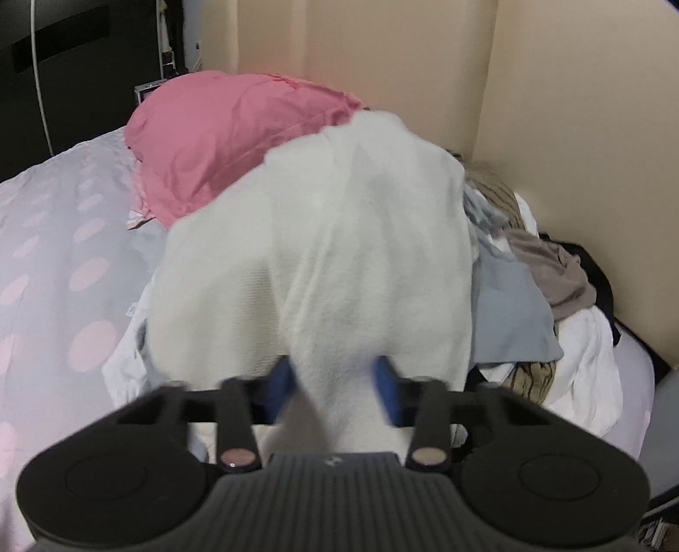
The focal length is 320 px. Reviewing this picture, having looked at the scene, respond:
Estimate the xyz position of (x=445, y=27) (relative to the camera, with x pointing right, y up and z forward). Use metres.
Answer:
(0.166, 0.388, 0.377)

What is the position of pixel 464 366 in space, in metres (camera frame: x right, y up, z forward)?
(0.076, -0.054, 0.182)

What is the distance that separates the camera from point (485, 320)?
221mm

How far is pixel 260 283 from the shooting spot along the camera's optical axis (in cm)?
16.8

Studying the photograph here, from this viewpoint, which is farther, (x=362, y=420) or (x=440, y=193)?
(x=440, y=193)

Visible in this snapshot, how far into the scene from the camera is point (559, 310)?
0.894 feet

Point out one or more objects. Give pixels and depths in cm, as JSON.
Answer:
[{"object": "cream garment", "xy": [323, 237], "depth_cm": 17.3}]

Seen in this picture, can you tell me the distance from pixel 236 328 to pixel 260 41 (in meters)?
0.982

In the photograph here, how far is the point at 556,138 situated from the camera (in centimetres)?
33.0

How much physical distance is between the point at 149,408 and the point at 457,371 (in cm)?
16.3

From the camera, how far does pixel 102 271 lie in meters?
0.382

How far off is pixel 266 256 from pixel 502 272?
19.3cm

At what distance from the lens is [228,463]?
2.10 inches

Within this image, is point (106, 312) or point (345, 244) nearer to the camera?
point (345, 244)

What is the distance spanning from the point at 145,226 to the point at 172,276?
1.142 feet

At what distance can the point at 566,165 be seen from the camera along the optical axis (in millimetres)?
333

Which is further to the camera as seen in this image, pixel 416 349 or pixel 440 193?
pixel 440 193

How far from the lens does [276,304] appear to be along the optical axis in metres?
0.163
